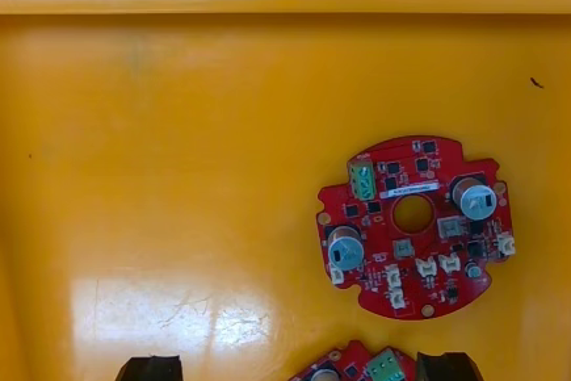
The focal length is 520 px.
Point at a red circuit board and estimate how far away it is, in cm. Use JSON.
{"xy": [390, 259], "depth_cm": 24.9}
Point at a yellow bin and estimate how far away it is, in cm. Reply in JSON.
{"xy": [184, 30], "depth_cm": 22.8}
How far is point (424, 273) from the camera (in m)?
0.242
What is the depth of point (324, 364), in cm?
27.1
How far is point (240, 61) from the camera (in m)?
0.232
